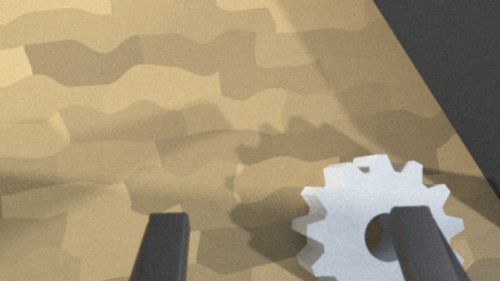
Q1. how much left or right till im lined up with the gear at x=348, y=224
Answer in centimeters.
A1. 1.7 cm to the right

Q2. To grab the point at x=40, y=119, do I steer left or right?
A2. left

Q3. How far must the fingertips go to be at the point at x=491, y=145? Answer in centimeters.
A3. roughly 7.1 cm

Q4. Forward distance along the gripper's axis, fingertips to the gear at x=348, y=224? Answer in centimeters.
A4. roughly 1.0 cm

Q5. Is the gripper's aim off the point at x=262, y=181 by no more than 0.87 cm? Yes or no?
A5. no

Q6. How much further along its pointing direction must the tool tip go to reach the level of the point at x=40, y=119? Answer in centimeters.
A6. roughly 4.0 cm

